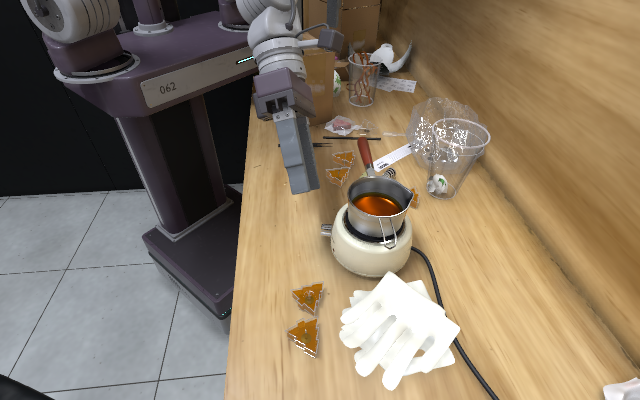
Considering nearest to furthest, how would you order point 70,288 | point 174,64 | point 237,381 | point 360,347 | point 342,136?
point 237,381 < point 360,347 < point 174,64 < point 342,136 < point 70,288

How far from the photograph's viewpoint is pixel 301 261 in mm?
501

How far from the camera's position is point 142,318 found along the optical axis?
1237 millimetres

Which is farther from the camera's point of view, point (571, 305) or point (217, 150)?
point (217, 150)

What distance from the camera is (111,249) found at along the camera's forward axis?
4.826 feet

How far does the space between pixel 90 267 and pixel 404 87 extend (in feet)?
4.62

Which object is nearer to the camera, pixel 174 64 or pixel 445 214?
pixel 445 214

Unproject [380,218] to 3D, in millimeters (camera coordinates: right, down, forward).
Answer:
(76, 23, 422)

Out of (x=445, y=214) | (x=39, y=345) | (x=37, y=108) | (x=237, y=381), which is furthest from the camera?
(x=37, y=108)

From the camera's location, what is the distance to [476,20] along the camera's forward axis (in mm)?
677

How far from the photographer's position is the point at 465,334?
16.59 inches

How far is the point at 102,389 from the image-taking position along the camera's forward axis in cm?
105.9

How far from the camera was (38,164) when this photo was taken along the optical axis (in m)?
1.61

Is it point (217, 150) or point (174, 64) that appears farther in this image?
point (217, 150)

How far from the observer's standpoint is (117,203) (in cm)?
168.6

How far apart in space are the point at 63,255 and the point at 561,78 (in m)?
1.78

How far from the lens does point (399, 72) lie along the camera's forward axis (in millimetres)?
1040

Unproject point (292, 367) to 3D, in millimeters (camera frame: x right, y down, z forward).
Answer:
(-32, 193, 389)

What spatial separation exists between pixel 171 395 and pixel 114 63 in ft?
3.16

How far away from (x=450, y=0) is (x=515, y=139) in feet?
1.32

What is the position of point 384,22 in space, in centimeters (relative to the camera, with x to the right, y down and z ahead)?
(24.3, -66.8, 126.6)

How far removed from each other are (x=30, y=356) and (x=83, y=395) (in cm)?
26.5

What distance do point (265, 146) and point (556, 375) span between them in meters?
0.61
